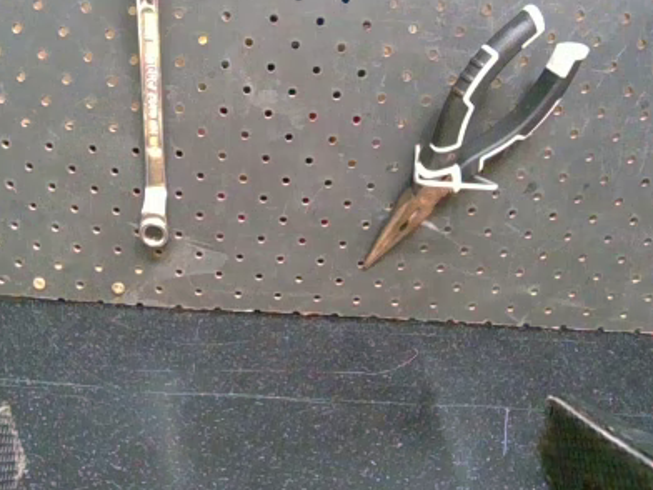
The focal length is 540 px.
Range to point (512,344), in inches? 14.3 in.
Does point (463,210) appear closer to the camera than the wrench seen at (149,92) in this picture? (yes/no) No.
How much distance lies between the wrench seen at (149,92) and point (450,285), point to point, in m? 0.224 m.
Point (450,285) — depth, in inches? 14.4 in.
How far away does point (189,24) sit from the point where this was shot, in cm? 28.8 cm.
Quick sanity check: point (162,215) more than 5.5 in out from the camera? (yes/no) Yes.
